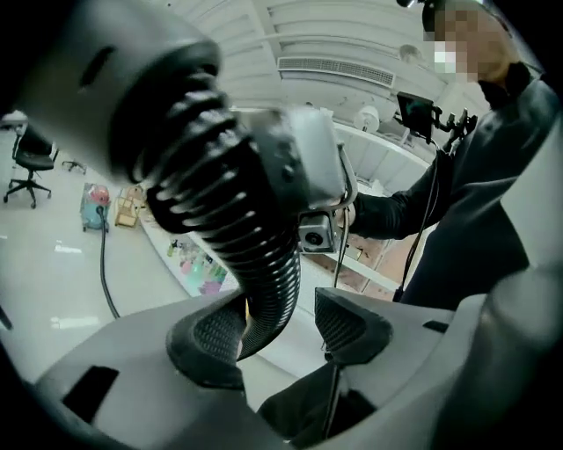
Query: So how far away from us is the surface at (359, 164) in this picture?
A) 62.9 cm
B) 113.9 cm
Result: B
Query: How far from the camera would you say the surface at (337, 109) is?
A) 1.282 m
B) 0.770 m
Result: A
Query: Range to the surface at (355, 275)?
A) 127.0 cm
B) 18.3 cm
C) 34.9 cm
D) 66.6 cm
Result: A
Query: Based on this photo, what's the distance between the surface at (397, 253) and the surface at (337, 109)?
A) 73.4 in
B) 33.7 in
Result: A
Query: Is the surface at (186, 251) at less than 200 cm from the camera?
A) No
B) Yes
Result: B
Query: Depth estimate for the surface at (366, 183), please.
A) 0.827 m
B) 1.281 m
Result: B
